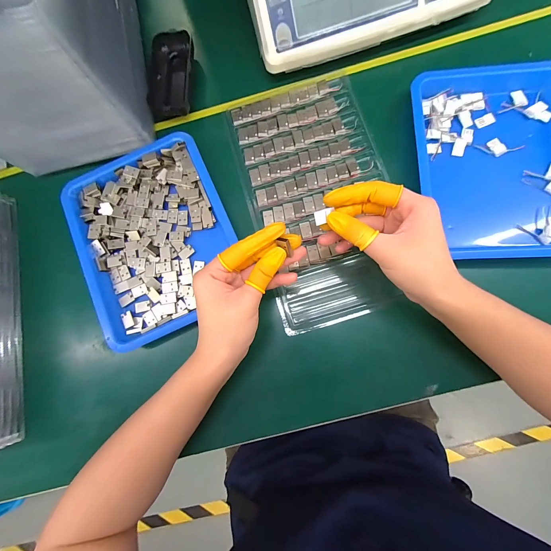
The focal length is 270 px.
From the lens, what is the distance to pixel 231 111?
337 mm

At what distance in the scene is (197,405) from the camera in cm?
23.4

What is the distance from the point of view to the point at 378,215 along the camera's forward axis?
250mm

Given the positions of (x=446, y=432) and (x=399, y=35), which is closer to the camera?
(x=399, y=35)

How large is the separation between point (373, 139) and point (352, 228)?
0.550ft

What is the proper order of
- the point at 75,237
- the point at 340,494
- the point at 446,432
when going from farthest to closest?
the point at 446,432 > the point at 75,237 > the point at 340,494

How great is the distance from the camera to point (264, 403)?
0.295 meters

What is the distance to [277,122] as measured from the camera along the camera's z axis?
33.0 centimetres

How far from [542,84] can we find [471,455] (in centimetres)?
111.0

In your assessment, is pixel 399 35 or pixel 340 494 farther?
pixel 399 35

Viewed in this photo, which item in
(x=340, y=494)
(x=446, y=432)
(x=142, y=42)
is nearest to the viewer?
(x=340, y=494)

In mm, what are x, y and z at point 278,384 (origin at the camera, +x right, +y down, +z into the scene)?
(3, 122, 300)

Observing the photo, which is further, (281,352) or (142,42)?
(142,42)

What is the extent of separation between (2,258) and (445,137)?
1.787ft

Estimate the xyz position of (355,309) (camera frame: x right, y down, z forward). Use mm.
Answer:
(91, 39, 306)

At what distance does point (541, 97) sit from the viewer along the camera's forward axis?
0.306 metres

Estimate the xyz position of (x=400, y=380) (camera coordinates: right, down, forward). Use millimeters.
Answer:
(135, 113, 290)

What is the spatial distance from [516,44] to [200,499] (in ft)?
4.827

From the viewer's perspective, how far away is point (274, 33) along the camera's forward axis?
0.305 meters

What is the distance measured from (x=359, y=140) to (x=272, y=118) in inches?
4.28

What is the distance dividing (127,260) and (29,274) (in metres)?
0.150

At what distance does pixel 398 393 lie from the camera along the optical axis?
0.288m

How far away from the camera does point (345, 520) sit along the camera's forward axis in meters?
0.244
